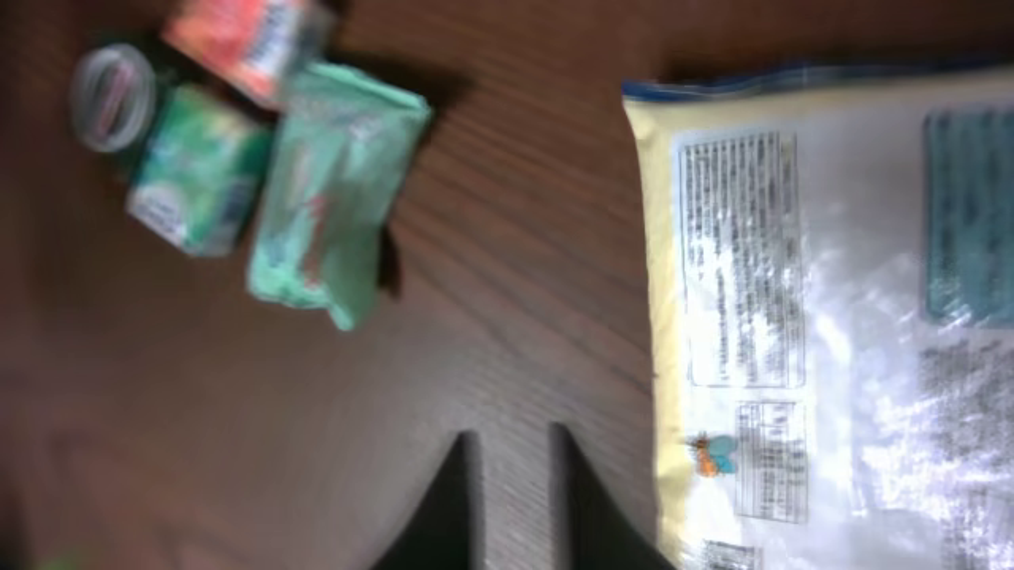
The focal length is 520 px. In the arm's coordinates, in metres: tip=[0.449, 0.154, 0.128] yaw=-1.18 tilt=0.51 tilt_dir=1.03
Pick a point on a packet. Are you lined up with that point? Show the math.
Packet: pixel (354, 124)
Spot straight below the gripper: (604, 356)
Offset right in the picture ≈ -0.100 m
Offset up in the picture ≈ 0.099 m
Picture right, in the arm's axes = (cos(yaw), sin(yaw)) = (cos(-1.18), sin(-1.18)) = (0.381, -0.925)
Picture up, in the arm's axes = (-sin(yaw), cos(yaw)) = (0.925, 0.381)
Move = offset right * picture right + offset up * picture up = -0.100 * (0.381, -0.925) + 0.099 * (0.925, 0.381) = (0.053, 0.130) m
Goal = tip + move = (0.449, 0.154) + (0.053, 0.130) = (0.502, 0.284) m
Distance to move = sqrt(0.053^2 + 0.130^2) = 0.140 m
Lined up (within 0.02 m)? 0.140 >= 0.02, so no
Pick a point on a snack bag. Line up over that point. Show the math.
Snack bag: pixel (206, 160)
Spot straight below the gripper: (604, 356)
Offset right in the picture ≈ -0.192 m
Offset up in the picture ≈ 0.092 m
Picture right, in the arm's axes = (cos(yaw), sin(yaw)) = (cos(-1.18), sin(-1.18)) = (0.381, -0.925)
Picture up, in the arm's axes = (-sin(yaw), cos(yaw)) = (0.925, 0.381)
Move = offset right * picture right + offset up * picture up = -0.192 * (0.381, -0.925) + 0.092 * (0.925, 0.381) = (0.012, 0.213) m
Goal = tip + move = (0.449, 0.154) + (0.012, 0.213) = (0.461, 0.367) m
Distance to move = sqrt(0.012^2 + 0.213^2) = 0.213 m
Lined up already (within 0.02 m)? 0.213 >= 0.02, so no
